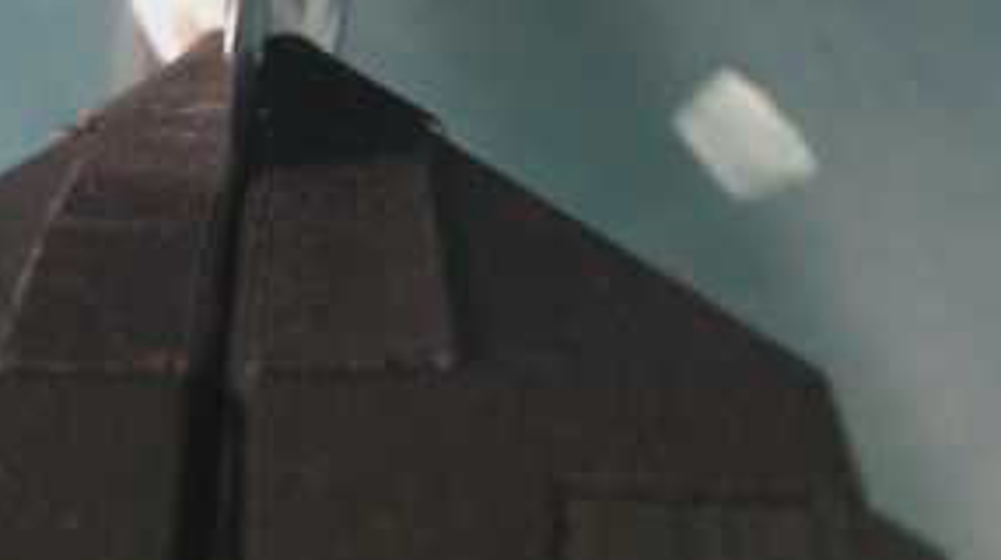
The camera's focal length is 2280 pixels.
Compute the depth of the white scrap in camera coordinates. Measure in millimeters. Reply in plain English. Answer: The white scrap has a depth from the camera of 291 mm.
Any idea how wide the white scrap is, in millimeters? Reply in plain English. Answer: In reality, the white scrap is 13 mm wide.
